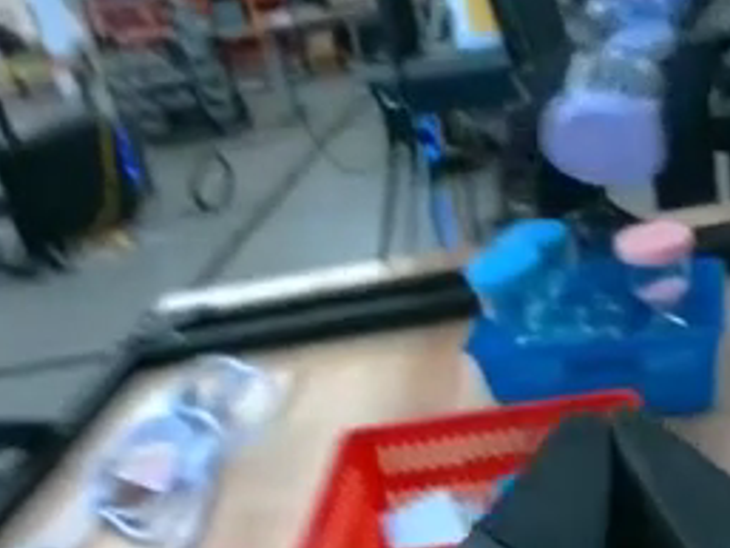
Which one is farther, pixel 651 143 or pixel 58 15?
pixel 58 15

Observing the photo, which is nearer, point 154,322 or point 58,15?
point 154,322

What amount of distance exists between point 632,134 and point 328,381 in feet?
1.280

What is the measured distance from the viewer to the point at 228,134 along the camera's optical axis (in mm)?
5045

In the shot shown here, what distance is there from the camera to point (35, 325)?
3675 mm

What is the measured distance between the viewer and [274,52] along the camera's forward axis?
16.190ft

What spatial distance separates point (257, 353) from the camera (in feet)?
2.450

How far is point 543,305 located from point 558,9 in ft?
0.840

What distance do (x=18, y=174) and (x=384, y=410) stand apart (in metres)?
3.801

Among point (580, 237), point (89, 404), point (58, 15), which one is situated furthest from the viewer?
point (58, 15)

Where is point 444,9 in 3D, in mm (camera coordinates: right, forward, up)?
(101, 1148, 329)

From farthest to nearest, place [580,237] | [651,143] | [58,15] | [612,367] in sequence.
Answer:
1. [58,15]
2. [580,237]
3. [612,367]
4. [651,143]

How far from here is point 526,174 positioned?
68.2 cm

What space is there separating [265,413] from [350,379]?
6.6 cm

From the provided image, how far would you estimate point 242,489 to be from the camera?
0.560 meters

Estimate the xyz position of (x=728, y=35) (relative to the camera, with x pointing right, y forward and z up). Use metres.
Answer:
(0.393, 0.950, 0.260)

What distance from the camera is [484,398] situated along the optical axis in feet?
1.931

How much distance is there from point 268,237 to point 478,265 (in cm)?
345.3

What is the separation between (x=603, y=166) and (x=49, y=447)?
1.494 ft

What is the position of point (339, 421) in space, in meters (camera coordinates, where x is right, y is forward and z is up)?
(-0.015, 0.611, -0.096)

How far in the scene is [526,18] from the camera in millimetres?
668

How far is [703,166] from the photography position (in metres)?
0.968

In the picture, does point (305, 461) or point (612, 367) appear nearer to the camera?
point (612, 367)
